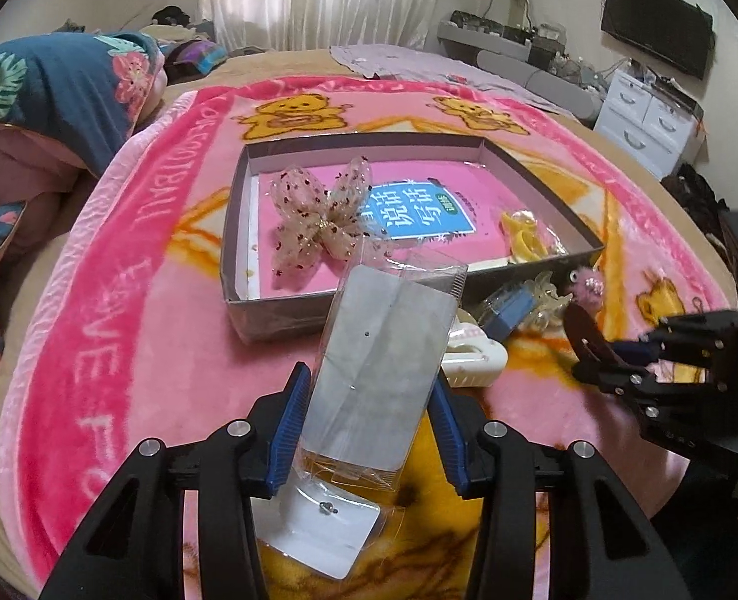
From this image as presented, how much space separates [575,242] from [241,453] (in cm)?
31.3

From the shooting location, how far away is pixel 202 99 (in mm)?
460

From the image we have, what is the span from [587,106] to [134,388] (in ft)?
6.887

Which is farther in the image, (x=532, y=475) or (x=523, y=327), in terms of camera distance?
(x=523, y=327)

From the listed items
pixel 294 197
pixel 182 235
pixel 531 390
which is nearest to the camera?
pixel 531 390

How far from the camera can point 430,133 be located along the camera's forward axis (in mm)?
334

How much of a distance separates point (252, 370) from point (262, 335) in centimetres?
2.2

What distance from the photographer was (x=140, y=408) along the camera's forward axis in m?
0.141

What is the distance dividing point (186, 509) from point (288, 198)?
0.217 metres

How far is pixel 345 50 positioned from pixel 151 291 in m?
1.485

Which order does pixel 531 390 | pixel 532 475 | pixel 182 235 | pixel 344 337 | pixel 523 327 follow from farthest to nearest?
pixel 182 235 > pixel 523 327 > pixel 531 390 > pixel 344 337 > pixel 532 475

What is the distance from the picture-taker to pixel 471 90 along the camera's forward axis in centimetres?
63.7

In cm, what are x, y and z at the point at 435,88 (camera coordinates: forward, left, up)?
(61.1, -16.3, 51.1)

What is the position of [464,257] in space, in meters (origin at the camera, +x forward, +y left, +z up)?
(0.239, -0.077, 0.034)

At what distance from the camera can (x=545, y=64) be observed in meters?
1.470

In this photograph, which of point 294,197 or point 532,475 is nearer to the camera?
point 532,475

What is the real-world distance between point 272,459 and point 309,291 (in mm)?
149

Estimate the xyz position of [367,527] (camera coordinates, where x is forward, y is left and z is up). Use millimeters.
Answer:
(104, 0, -96)

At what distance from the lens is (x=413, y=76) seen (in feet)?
2.210

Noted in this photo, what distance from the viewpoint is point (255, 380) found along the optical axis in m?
0.164

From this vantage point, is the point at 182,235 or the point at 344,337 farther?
the point at 182,235

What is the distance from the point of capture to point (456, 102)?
0.581 meters

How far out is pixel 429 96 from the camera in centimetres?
57.6
